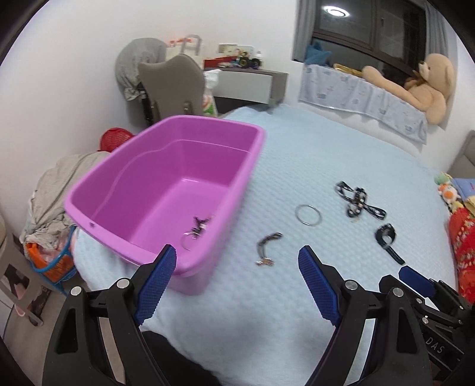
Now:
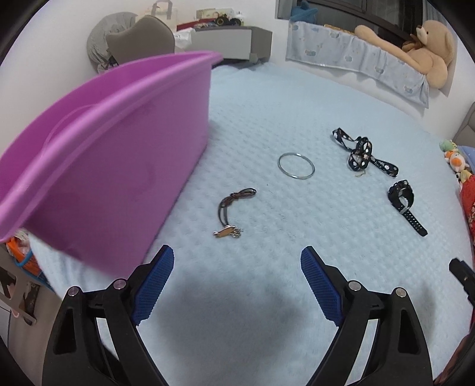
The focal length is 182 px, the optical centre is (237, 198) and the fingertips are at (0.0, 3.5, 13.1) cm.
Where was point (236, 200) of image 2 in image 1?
[268, 240]
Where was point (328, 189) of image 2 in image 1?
[330, 233]
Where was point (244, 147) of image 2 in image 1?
[271, 199]
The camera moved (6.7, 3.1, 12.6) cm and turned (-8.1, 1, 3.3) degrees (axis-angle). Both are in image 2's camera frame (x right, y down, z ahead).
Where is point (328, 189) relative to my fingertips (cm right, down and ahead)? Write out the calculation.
In image 1: (330, 233)
Lens distortion: too large to triangulate
Depth: about 29.0 cm
Right of the camera: about 15.9 cm
Down from the camera: about -1.6 cm
From the fingertips = (right, down, depth) - fingertips = (15.9, -1.6, 29.0) - (0.0, 3.5, 13.1) = (15.9, -5.1, 15.9) cm
Is that point where the fingertips would close? no
